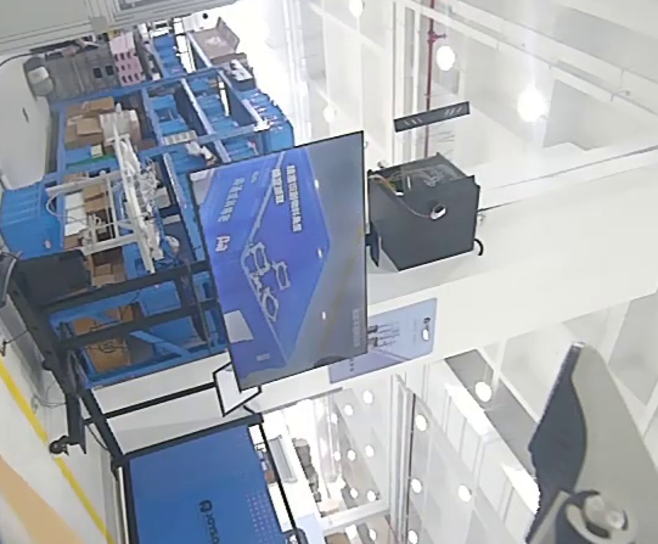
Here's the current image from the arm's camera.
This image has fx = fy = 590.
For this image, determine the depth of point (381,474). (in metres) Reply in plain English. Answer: It's roughly 7.53 metres from the lens.
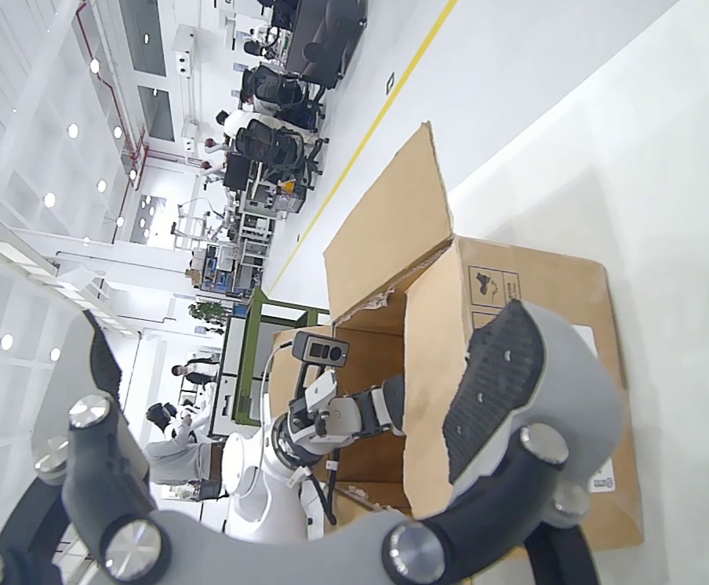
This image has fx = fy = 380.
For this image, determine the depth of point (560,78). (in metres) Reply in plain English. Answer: It's roughly 1.31 metres from the lens.
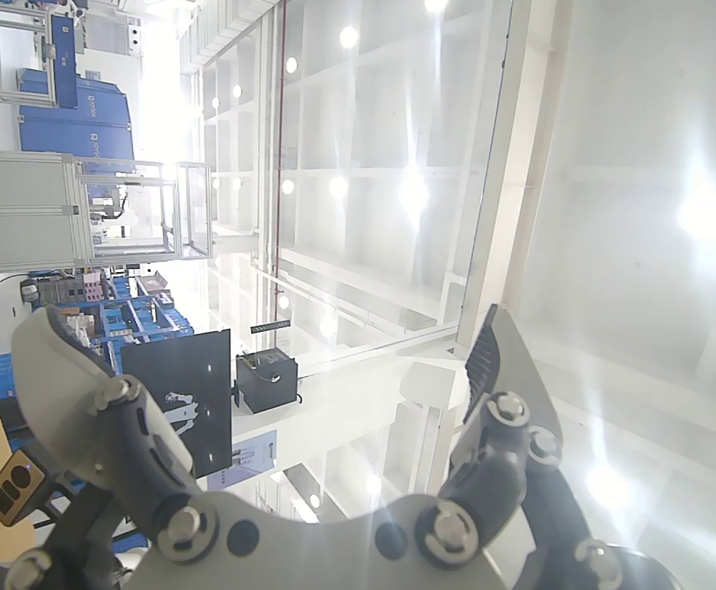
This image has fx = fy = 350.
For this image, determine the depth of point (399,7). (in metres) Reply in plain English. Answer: It's roughly 4.26 metres from the lens.
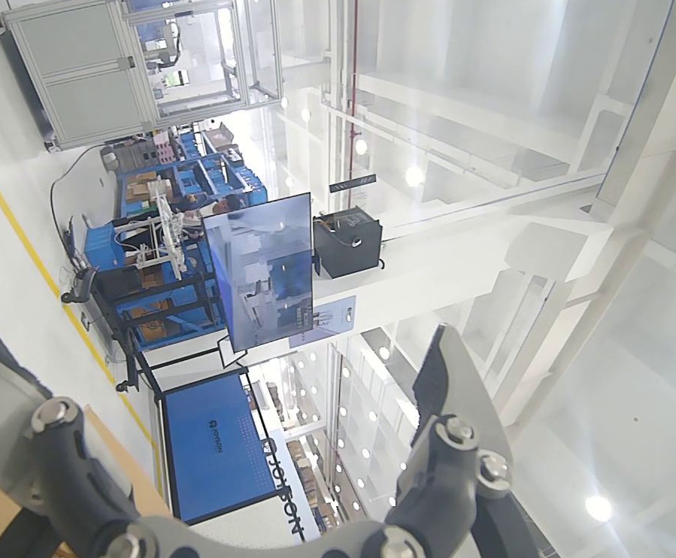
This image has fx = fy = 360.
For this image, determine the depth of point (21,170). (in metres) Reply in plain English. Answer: It's roughly 1.82 metres from the lens.
